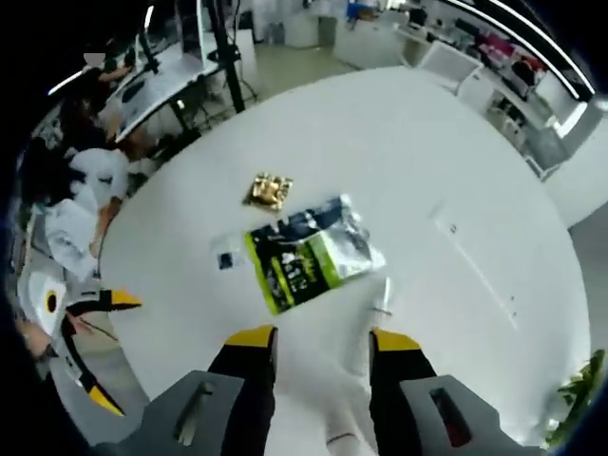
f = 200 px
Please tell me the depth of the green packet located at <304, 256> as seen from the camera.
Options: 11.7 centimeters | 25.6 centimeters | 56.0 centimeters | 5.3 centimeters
25.6 centimeters
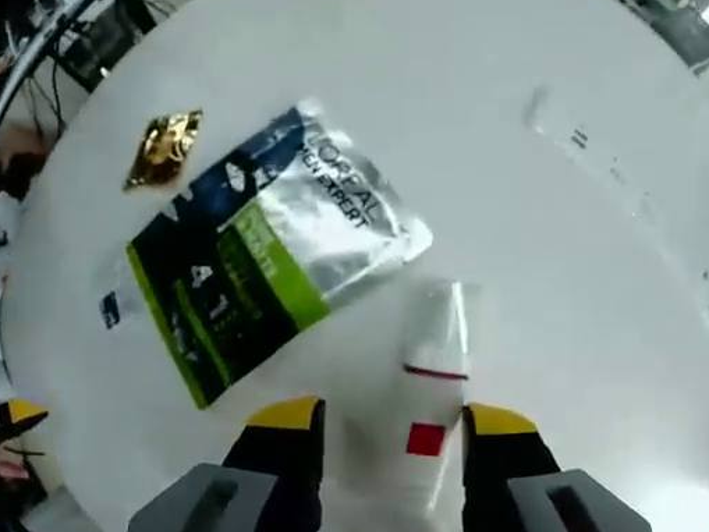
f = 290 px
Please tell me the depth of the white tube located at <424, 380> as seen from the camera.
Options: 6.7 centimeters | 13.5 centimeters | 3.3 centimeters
13.5 centimeters
